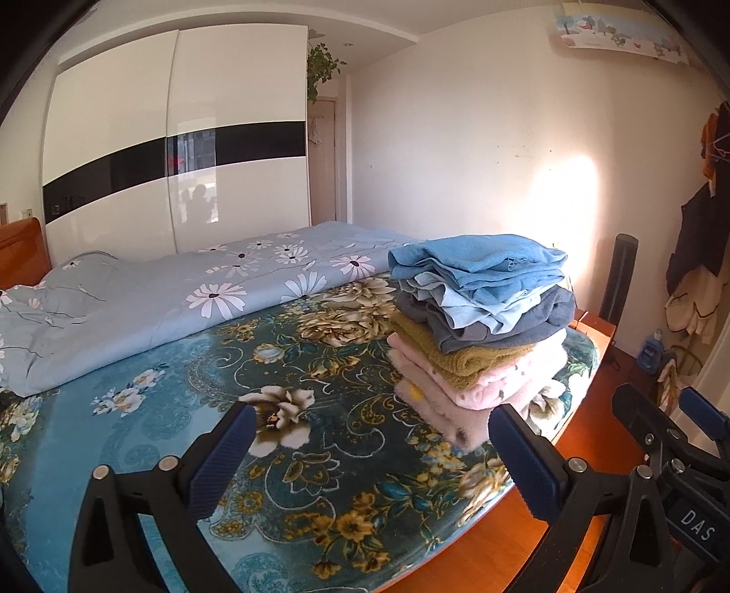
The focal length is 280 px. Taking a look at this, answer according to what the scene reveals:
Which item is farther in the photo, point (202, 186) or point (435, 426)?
point (202, 186)

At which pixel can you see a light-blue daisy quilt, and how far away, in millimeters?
(160, 301), 724 millimeters

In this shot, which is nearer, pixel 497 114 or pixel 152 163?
pixel 152 163

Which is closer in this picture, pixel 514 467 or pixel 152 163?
pixel 514 467

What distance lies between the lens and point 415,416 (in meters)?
0.43

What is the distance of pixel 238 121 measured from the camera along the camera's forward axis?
1.40m

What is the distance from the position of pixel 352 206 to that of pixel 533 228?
2532 mm

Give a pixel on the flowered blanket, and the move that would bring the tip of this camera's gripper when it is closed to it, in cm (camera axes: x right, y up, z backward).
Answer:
[320,456], offset (-7.0, -15.9, -22.6)

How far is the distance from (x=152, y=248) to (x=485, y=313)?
2.00m

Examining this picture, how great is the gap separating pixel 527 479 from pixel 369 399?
1.311 feet

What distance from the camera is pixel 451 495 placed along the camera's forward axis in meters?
0.30

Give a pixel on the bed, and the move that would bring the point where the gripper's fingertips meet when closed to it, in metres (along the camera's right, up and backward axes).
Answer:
[449,501], offset (0.103, -0.202, -0.167)

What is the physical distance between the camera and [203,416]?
1.356ft

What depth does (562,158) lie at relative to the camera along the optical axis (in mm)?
1264

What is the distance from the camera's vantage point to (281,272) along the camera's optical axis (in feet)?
2.91

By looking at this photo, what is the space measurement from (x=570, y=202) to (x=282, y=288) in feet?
5.82

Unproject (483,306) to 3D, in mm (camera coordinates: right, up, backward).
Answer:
(138, 15, -320)

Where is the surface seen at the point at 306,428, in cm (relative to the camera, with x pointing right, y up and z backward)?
(-9.8, -16.9, -40.3)

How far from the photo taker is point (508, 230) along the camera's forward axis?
184.5 cm

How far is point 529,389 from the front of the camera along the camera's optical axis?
41.4cm
